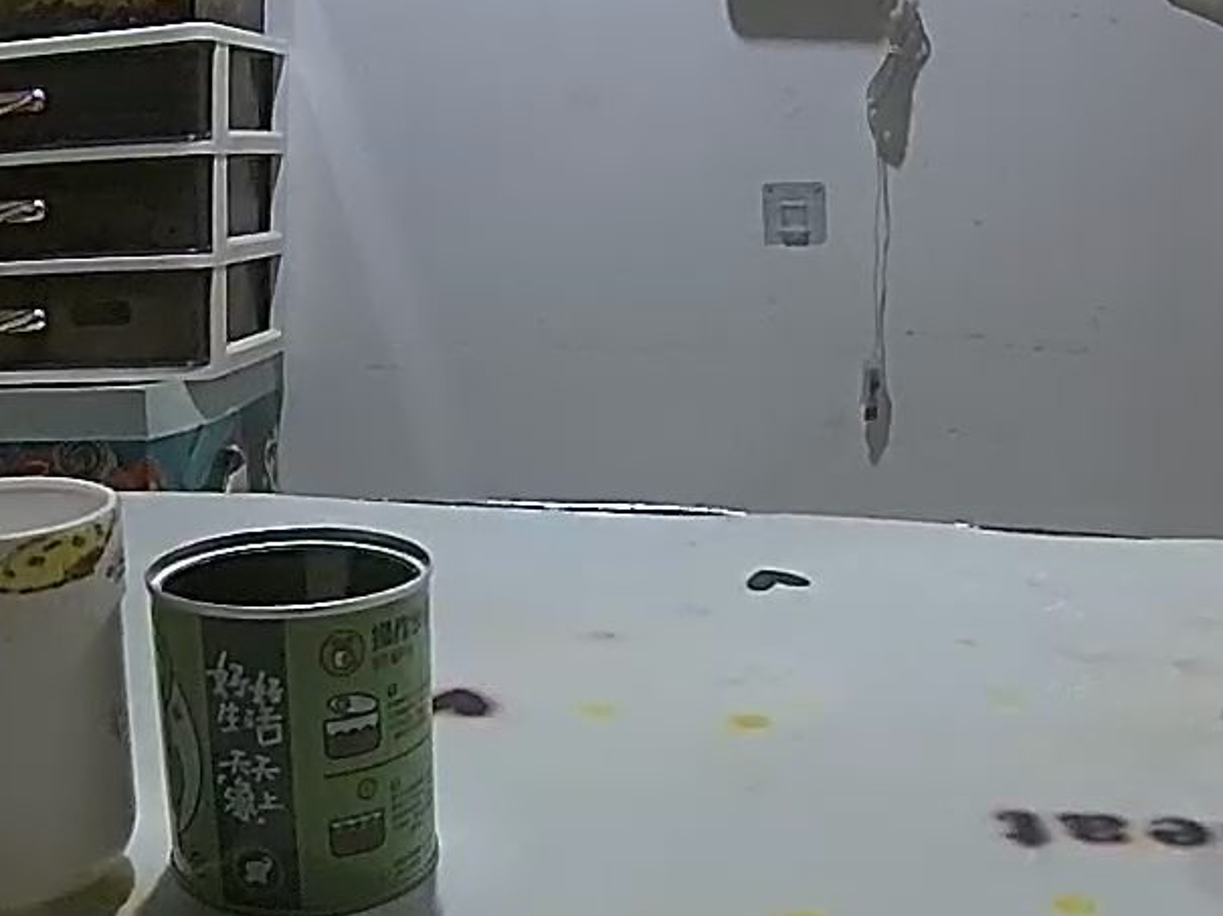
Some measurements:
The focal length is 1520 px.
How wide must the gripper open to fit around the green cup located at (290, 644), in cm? about 6.7 cm
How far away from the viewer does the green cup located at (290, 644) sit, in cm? about 34.8 cm
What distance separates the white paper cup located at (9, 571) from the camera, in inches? about 13.0 in
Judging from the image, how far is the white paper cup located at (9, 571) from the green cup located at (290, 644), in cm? about 6.9 cm
